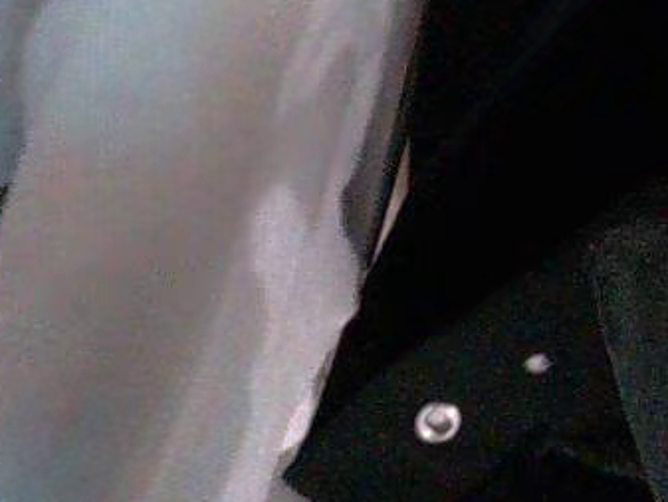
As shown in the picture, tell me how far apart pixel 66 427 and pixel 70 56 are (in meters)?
0.032

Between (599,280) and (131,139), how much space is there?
65mm

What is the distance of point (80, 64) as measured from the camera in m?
0.067

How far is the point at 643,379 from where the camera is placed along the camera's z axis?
0.309 feet

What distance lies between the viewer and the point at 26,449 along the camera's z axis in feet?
0.204

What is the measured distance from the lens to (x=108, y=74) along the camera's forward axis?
0.218 feet

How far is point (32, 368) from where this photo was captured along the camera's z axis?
0.208 feet

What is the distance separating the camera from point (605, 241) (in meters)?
0.105

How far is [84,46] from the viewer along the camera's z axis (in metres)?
0.068

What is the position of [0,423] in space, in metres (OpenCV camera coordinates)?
(-0.026, 0.013, 0.061)

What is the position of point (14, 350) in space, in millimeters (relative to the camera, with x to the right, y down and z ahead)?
(-26, 8, 63)

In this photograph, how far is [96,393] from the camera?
6.6cm

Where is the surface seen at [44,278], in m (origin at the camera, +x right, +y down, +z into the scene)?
(-0.024, 0.002, 0.065)

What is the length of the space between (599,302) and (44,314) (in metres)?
0.071

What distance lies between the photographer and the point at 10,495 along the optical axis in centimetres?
6.1
